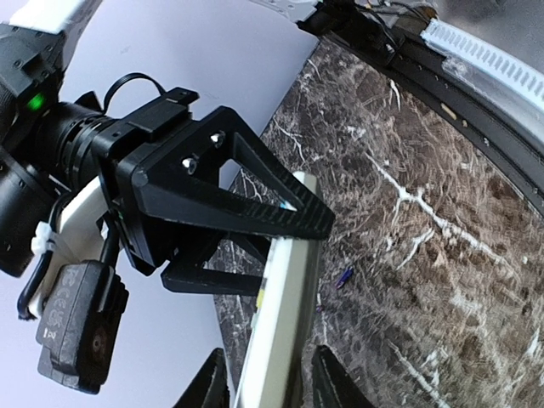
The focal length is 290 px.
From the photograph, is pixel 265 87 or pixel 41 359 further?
pixel 265 87

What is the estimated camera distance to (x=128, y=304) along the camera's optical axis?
2.244 feet

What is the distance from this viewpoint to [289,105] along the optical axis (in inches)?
25.61

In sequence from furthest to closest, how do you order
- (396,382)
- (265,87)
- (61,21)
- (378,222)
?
(265,87) → (378,222) → (396,382) → (61,21)

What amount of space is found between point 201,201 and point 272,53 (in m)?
0.671

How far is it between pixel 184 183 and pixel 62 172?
0.344 feet

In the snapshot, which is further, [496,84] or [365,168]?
[365,168]

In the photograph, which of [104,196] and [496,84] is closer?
[104,196]

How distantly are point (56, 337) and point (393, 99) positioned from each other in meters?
0.469

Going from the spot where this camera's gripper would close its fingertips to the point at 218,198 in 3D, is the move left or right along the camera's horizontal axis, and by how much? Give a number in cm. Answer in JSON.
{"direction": "left", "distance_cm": 2.0}

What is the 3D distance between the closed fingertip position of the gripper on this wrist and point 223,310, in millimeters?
683

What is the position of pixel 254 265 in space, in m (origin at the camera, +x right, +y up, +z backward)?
(-0.023, -0.136, -0.646)

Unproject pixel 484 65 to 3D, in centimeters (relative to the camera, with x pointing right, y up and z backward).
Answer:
(27.8, 17.7, -26.5)

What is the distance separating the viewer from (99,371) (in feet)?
0.292

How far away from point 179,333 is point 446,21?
34.41 inches

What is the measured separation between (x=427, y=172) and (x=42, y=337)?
399mm

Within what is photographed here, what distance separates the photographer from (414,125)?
0.362m

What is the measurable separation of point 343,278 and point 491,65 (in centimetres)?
36.5

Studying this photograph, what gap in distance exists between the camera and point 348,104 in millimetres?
482

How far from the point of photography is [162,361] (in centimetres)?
61.6

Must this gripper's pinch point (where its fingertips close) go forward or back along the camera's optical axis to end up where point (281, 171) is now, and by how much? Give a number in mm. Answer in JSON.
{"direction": "forward", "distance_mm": 35}

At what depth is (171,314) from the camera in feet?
2.383

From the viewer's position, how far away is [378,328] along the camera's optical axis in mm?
350

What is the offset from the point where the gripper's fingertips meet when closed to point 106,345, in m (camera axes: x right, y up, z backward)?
(-0.066, -0.002, -0.004)

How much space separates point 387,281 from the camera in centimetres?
35.8

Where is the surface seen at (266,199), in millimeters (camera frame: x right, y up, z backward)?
(3, 13, -657)

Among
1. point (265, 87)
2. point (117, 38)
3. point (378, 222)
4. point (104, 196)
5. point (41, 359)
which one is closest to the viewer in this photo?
point (41, 359)
